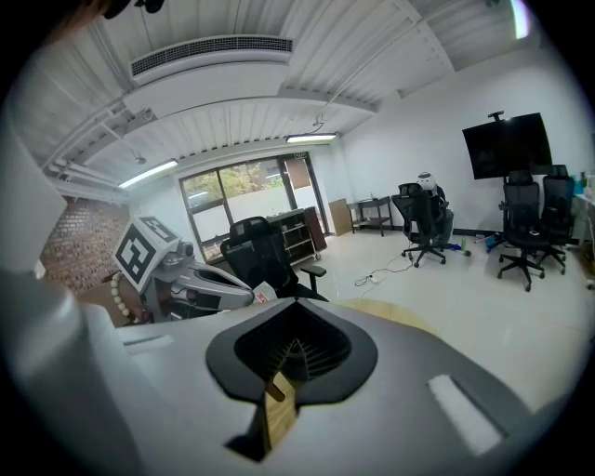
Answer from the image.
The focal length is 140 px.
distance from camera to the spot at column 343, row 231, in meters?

3.865 m

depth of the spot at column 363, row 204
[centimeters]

318.1 cm

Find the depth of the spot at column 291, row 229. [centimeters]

265.4 cm

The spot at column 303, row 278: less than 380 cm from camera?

yes

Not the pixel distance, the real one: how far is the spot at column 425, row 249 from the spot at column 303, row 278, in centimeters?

188.0 cm

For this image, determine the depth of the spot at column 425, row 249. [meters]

1.531 m

